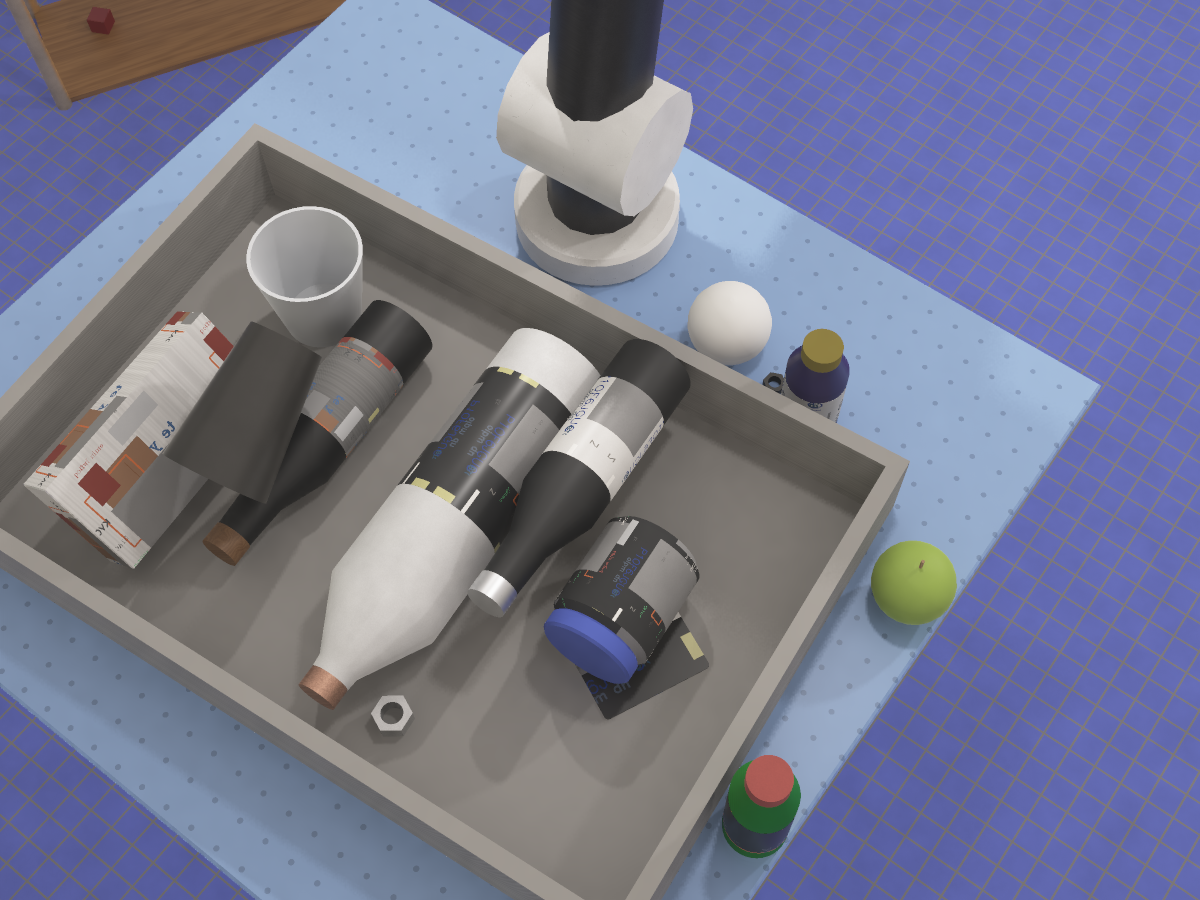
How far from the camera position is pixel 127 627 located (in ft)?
3.421

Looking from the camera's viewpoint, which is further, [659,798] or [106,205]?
[106,205]

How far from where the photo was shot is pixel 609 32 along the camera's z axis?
41.70 inches

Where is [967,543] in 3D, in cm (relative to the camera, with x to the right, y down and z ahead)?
(27.8, 7.1, 114.7)

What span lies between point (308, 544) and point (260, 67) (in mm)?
1251

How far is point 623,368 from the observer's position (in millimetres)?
1109

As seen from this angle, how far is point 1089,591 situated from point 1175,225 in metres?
0.568

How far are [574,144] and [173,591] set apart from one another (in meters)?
0.449

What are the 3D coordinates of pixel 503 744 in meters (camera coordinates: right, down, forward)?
(-0.068, 0.209, 1.075)

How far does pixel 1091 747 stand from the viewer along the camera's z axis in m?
1.713

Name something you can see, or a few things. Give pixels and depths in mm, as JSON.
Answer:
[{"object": "nut", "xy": [776, 379], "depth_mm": 1212}, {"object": "ball", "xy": [729, 322], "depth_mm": 1169}]

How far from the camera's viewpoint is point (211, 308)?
1.251 metres

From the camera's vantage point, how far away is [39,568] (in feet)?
3.491

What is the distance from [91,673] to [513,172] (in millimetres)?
544

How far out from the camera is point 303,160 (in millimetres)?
1231

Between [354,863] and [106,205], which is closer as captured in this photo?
[354,863]

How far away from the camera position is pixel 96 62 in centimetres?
219.4

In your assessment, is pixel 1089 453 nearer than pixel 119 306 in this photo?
No
